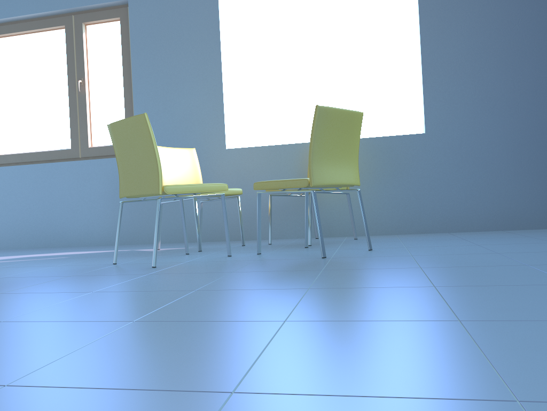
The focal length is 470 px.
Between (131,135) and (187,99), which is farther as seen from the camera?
(187,99)

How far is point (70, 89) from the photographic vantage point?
13.1 ft

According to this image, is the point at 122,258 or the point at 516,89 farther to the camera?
the point at 516,89

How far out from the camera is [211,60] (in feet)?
12.1

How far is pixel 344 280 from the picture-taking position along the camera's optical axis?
152cm

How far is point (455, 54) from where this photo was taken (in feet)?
10.9

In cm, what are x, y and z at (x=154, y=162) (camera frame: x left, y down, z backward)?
(55, -20, -218)

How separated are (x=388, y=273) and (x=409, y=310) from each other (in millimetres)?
571

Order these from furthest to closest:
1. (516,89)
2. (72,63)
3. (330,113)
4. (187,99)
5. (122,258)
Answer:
1. (72,63)
2. (187,99)
3. (516,89)
4. (122,258)
5. (330,113)

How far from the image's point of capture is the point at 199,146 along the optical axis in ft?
12.2

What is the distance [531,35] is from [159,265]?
113 inches

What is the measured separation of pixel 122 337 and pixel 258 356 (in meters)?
0.32

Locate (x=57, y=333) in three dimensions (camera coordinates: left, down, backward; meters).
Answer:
(0.46, 0.27, -1.01)

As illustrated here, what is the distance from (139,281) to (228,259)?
639mm

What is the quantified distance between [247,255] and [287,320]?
147 cm

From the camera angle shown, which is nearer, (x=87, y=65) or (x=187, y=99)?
(x=187, y=99)

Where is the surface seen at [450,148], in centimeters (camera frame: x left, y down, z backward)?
(-124, -40, -333)

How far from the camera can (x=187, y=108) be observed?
3726mm

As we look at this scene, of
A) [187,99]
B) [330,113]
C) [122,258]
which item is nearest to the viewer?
[330,113]

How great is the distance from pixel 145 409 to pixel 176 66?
3478mm

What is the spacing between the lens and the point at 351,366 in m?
0.71

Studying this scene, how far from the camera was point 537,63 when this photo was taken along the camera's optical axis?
3.21 meters

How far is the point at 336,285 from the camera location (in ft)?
4.67
